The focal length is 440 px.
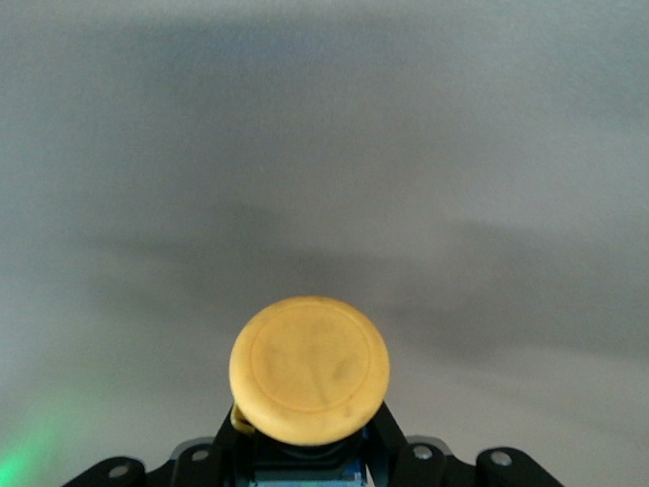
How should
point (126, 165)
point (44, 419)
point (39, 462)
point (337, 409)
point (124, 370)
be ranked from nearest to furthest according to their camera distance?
point (337, 409) → point (126, 165) → point (124, 370) → point (44, 419) → point (39, 462)

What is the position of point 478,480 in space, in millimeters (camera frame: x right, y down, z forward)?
(37, 57, 100)

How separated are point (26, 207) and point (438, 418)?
264 mm

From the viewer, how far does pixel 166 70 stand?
18.9 centimetres

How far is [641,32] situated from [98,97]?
219 millimetres

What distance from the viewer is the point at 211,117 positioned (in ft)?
0.64

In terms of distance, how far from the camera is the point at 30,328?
0.30m

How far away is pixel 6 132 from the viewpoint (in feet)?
0.75

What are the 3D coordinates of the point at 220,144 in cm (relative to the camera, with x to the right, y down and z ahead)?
(-4.7, -4.4, 19.9)

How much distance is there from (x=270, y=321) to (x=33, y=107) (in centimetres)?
18.7

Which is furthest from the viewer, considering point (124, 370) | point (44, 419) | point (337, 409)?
point (44, 419)

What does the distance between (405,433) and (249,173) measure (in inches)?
7.04

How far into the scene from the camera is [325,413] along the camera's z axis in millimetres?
97

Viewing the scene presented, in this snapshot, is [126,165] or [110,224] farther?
[110,224]

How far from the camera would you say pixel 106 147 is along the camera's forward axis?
21.6cm

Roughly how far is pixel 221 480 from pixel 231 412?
0.103 ft

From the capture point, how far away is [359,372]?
0.10 meters

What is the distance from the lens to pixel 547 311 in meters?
0.20

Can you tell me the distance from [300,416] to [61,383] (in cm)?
30.4

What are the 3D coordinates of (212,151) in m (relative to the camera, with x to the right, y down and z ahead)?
(-0.051, -0.042, 0.202)

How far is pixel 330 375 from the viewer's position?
0.337 feet

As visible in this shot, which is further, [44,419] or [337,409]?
[44,419]
